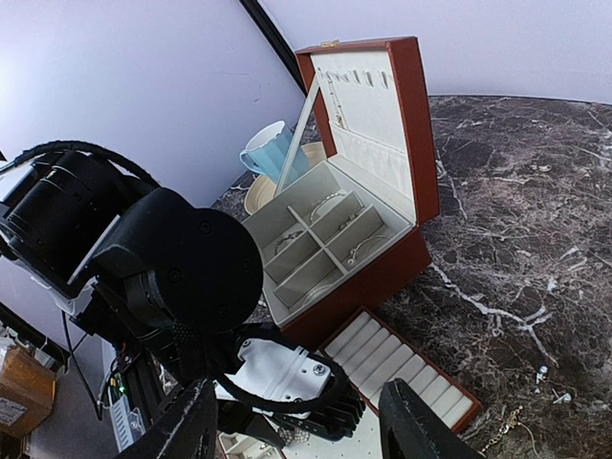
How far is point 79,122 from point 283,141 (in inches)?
19.21

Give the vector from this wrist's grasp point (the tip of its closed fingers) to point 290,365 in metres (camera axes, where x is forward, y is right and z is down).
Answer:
(0.095, -0.005, 0.031)

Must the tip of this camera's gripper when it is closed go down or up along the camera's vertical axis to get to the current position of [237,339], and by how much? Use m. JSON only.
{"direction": "down", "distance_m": 0.021}

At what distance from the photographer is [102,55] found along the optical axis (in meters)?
0.590

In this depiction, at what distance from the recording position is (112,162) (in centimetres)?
19.2

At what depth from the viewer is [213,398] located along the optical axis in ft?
0.312

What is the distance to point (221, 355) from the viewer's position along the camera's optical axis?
0.187 m

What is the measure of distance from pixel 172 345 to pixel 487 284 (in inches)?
10.92

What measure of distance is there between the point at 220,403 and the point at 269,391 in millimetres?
39

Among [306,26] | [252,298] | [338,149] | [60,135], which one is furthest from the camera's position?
[306,26]

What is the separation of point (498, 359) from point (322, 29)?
742 mm

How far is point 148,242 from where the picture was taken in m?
0.122

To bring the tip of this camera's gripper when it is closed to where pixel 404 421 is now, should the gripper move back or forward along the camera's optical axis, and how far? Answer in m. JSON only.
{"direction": "back", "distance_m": 0.020}

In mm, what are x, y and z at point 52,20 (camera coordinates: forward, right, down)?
(491, -555, -475)

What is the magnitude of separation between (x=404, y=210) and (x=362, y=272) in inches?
3.07

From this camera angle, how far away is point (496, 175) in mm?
358

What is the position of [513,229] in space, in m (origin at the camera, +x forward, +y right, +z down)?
(0.297, 0.230, -0.001)

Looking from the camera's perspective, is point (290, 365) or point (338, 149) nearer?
point (290, 365)

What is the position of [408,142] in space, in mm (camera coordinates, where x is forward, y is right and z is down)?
(254, 92, -72)

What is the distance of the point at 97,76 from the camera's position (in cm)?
59.8

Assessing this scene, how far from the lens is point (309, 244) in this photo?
17.22 inches

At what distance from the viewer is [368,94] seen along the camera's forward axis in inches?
12.33

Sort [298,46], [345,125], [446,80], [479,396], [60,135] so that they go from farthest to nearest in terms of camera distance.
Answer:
[298,46] > [60,135] > [446,80] > [345,125] > [479,396]

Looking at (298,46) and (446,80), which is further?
(298,46)

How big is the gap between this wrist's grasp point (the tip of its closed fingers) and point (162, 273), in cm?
7.1

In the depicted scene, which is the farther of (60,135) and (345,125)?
(60,135)

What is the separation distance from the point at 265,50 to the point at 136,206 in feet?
2.732
